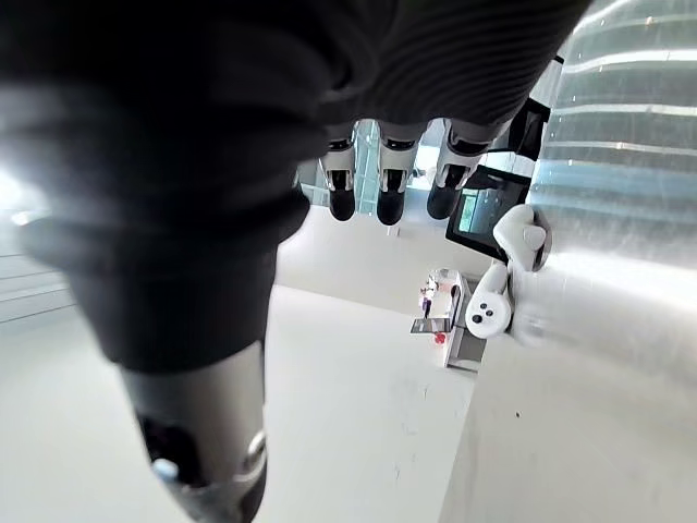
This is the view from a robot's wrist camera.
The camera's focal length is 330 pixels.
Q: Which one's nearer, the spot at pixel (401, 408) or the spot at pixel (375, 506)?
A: The spot at pixel (375, 506).
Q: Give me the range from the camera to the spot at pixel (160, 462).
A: 6.5 centimetres.
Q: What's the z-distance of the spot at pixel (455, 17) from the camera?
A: 6.1 centimetres.
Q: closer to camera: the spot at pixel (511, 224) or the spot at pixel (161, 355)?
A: The spot at pixel (161, 355).
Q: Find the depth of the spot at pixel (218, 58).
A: 4.1 centimetres.
